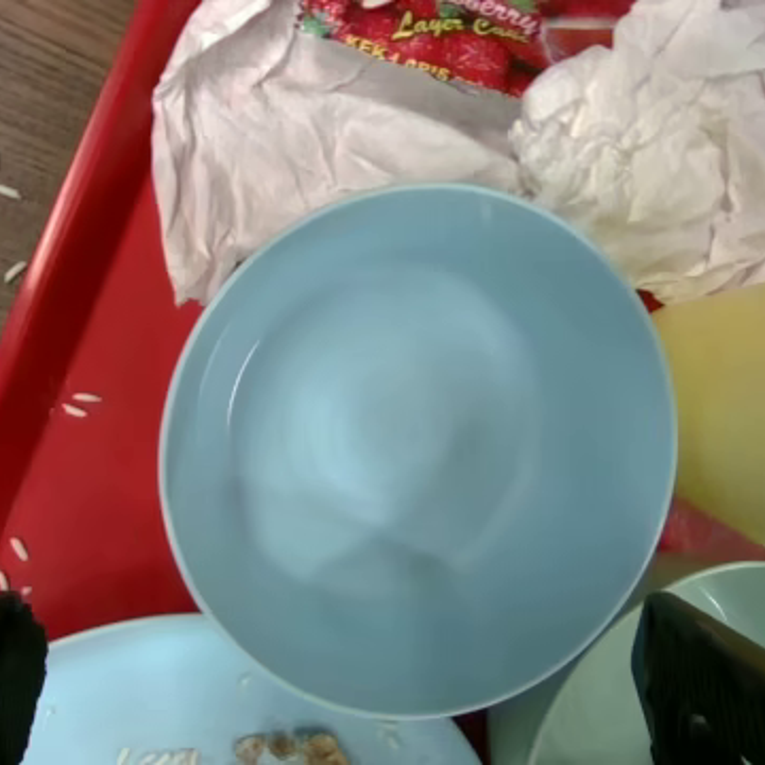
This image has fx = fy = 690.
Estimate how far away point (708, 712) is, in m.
0.077
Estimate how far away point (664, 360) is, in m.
0.159
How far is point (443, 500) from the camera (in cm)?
20.0
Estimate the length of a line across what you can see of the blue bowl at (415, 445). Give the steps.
Physical span ≈ 11.7 cm
Edge pixels: (241, 644), (598, 256)
Span in pixels = √((598 - 241)² + (644 - 256)²) = 527 px
